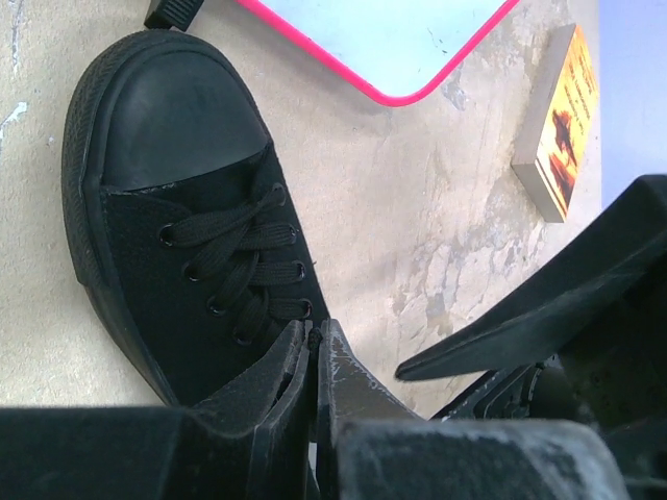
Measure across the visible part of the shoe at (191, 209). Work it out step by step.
Actual size ≈ 8.3 cm
Opposite edges: (70, 250), (283, 180)
Apparent size = sqrt((283 - 70)^2 + (250 - 180)^2) = 224 px
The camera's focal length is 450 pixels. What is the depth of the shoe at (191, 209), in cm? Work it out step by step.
Distance from the camera = focal length * actual size / apparent size = 450 * 8.3 / 224 = 16.7 cm
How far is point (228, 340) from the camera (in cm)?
17.9
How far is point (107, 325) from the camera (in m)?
0.17
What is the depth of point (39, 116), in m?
0.16
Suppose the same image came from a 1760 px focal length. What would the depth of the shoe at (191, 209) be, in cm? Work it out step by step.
Distance from the camera = focal length * actual size / apparent size = 1760 * 8.3 / 224 = 65.2 cm
